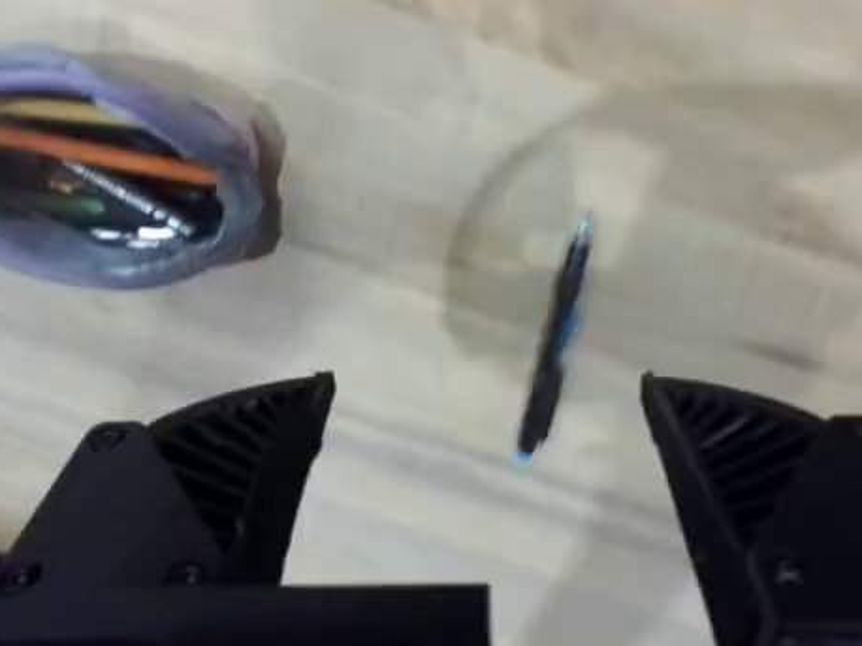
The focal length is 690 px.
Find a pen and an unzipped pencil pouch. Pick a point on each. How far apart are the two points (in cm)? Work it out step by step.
Pen: pixel (552, 339), depth ≈ 37.9 cm
Unzipped pencil pouch: pixel (59, 170), depth ≈ 35.0 cm
Difference across the image ≈ 26.8 cm
Depth difference = 37.9 − 35.0 = 2.9 cm
Distance = √(difference across the image² + depth difference²) = √(26.8² + 2.9²) = 27.0 cm
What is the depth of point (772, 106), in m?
0.342
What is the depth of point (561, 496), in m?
0.410
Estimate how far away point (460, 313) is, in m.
0.386
